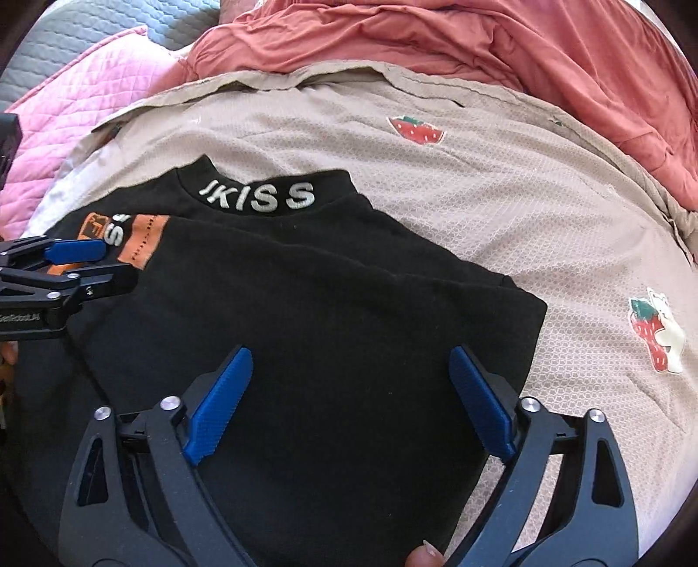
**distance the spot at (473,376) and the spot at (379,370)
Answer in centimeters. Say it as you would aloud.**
Four centimetres.

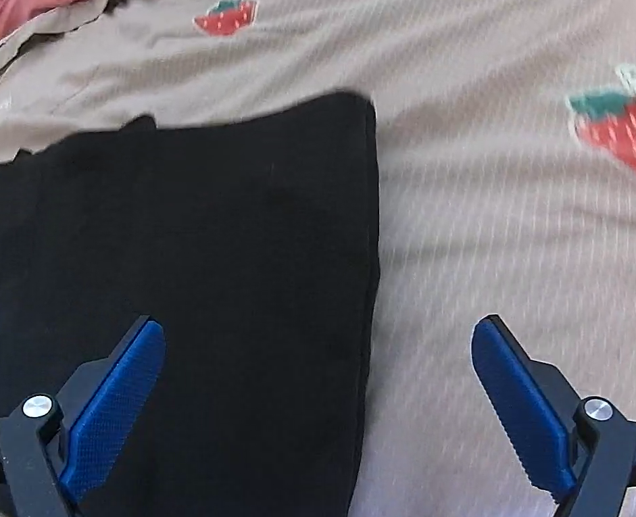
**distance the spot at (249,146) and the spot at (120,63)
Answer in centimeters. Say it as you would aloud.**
Twenty centimetres.

